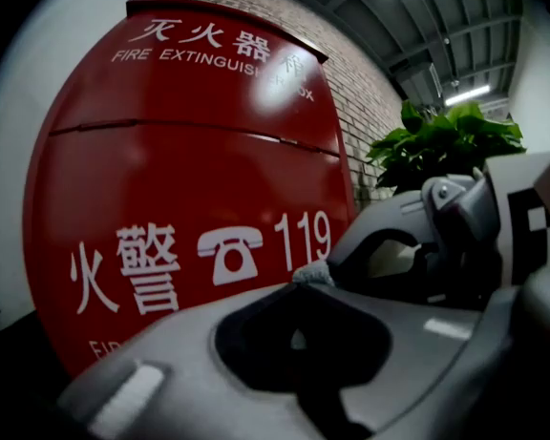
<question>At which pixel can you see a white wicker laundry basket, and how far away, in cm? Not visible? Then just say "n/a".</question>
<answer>n/a</answer>
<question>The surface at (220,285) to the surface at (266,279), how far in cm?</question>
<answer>3.7</answer>
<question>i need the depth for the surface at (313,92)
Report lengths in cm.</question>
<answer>15.3</answer>
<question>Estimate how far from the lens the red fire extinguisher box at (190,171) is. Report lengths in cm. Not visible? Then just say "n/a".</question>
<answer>9.1</answer>
